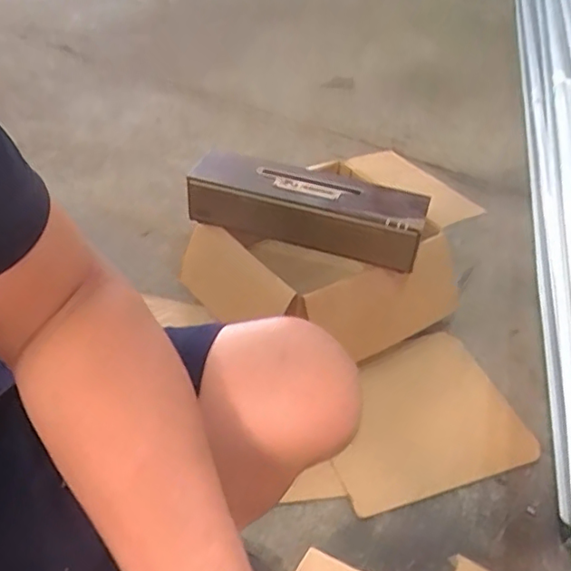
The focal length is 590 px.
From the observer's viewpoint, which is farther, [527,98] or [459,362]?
[527,98]

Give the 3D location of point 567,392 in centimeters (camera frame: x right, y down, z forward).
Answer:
(40.4, 15.4, 83.9)

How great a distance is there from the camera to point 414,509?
767 mm

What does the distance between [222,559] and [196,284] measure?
817 mm

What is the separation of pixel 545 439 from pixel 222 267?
0.572 metres

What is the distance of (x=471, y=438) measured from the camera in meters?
0.847

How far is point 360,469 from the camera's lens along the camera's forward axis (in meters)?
0.794

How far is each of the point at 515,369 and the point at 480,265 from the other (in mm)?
207

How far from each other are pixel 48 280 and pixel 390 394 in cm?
66.8

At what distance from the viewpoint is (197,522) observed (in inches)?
11.02

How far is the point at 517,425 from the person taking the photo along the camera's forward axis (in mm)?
880

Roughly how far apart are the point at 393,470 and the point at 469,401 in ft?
0.615

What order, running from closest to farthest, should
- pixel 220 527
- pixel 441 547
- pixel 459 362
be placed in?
pixel 220 527, pixel 441 547, pixel 459 362

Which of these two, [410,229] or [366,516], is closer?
[366,516]

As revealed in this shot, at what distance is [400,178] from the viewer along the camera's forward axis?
1.307m

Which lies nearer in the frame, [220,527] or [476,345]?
[220,527]

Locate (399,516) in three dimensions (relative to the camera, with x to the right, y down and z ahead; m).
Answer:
(0.147, 0.299, 0.759)

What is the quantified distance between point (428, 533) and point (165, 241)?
792 mm

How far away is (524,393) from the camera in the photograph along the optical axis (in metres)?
0.920

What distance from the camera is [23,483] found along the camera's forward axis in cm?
38.8

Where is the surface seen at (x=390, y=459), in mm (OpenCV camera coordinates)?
(145, 241, 813)

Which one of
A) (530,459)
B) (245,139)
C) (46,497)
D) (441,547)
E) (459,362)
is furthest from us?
(245,139)

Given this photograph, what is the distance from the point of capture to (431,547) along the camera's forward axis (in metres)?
0.726
